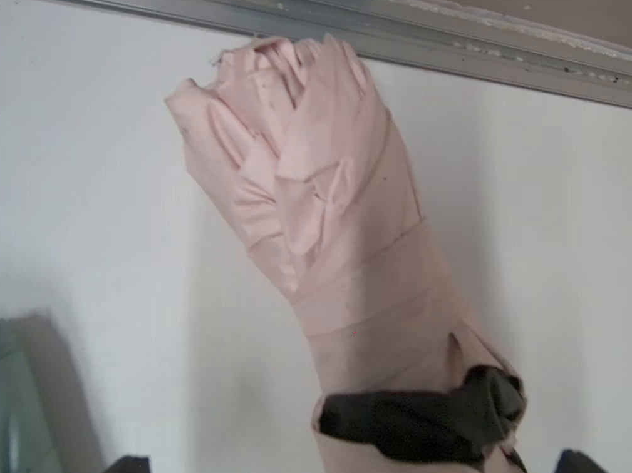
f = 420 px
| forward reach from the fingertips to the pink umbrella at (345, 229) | 40 mm |
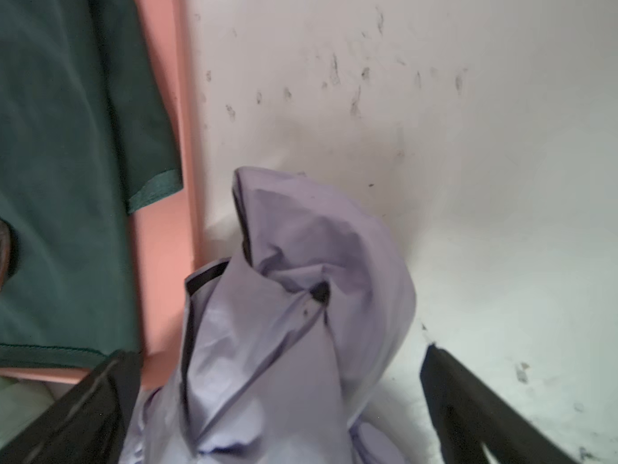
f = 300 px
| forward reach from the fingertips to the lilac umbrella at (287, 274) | 13 mm |
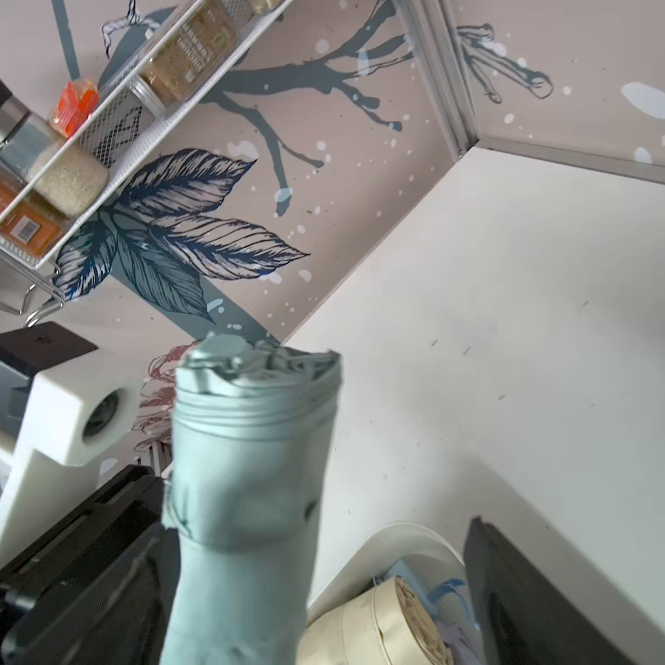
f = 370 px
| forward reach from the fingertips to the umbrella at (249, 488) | 13 mm |
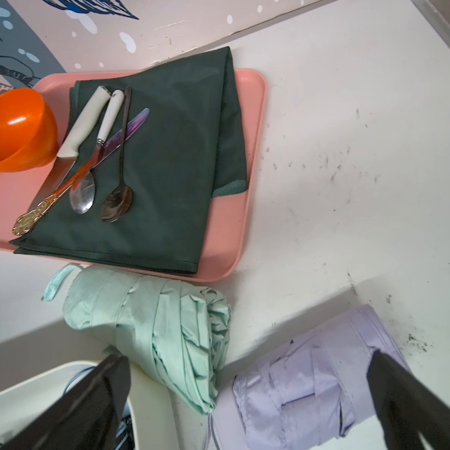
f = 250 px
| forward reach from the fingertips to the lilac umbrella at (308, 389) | 54 mm |
